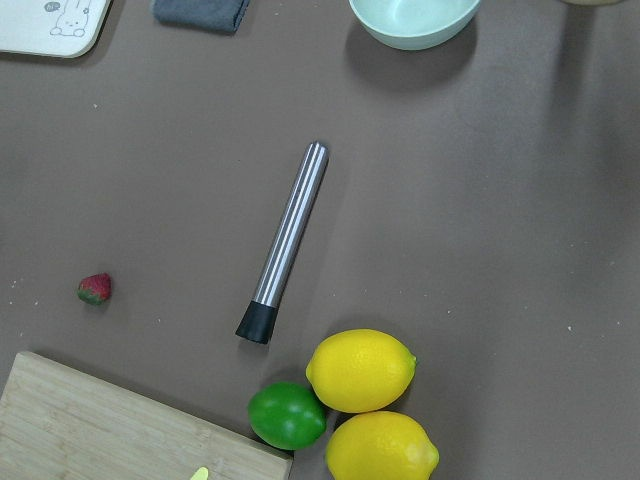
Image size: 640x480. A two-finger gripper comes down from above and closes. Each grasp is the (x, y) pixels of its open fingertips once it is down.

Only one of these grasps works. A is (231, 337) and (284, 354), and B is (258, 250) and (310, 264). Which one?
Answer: B

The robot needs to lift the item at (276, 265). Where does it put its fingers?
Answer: [[269, 234], [309, 247]]

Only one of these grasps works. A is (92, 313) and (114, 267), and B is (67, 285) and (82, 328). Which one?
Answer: A

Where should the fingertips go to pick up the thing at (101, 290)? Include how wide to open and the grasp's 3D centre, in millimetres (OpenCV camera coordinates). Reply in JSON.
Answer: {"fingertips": [[94, 314], [106, 264]], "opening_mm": 55, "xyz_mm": [-242, 56, 508]}

